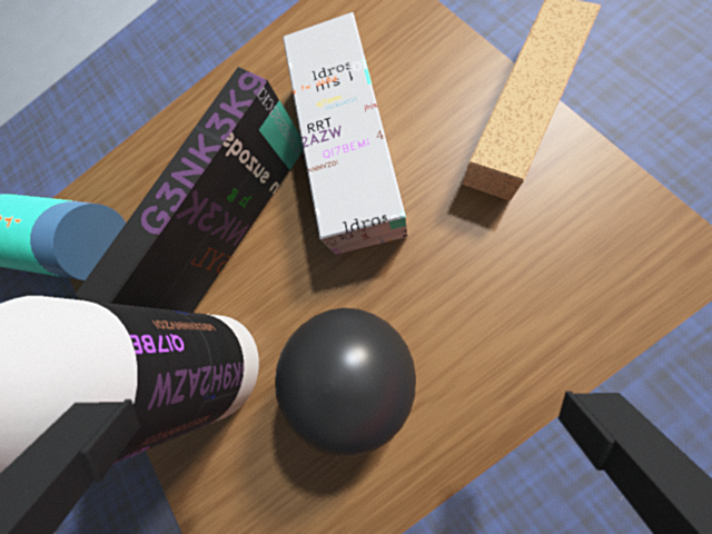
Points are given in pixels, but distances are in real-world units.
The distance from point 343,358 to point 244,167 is 11 centimeters.
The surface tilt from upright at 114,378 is 0°.
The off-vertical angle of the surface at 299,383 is 67°.
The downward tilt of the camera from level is 74°.
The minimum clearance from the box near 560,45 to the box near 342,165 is 3 centimeters.
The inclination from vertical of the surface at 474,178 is 0°.
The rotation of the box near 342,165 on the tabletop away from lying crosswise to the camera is 78°.
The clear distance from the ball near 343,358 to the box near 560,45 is 8 centimeters.
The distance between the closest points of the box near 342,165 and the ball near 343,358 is 3 centimeters.
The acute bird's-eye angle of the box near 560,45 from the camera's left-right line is 64°.
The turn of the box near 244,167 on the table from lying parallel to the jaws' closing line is 56°.
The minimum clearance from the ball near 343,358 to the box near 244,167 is 7 centimeters.
